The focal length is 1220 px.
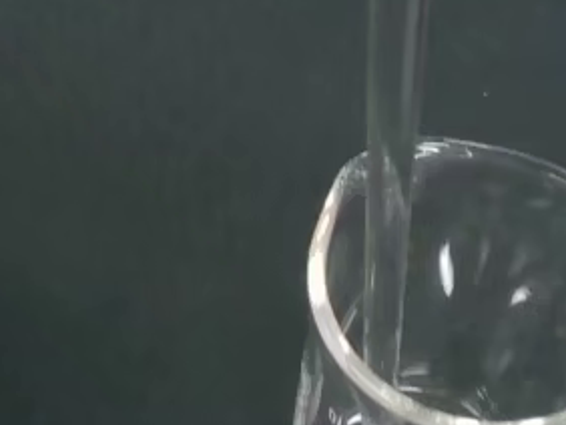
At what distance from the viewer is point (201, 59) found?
40.4 centimetres

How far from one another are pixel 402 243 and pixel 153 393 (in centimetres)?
9.2

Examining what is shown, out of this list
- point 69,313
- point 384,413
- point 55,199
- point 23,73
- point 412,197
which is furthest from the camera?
point 23,73

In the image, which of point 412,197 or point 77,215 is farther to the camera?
point 77,215

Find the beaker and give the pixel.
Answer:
[476,373]

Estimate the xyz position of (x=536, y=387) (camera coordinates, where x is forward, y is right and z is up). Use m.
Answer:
(0.287, 0.059, -0.041)

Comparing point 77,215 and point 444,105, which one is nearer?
point 77,215

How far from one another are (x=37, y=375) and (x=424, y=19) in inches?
7.08

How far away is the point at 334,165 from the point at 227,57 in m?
0.056

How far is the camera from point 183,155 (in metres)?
0.379

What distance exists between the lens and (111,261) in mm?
352

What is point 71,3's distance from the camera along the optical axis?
16.39 inches

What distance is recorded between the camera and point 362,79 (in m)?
0.403

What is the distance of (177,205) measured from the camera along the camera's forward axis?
0.367m

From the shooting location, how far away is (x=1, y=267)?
34.9 centimetres

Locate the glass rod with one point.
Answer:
(396,133)

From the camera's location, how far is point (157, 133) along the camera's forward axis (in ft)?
1.259

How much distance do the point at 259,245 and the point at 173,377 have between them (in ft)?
0.168

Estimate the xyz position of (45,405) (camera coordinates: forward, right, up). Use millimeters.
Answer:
(323, -63, -52)
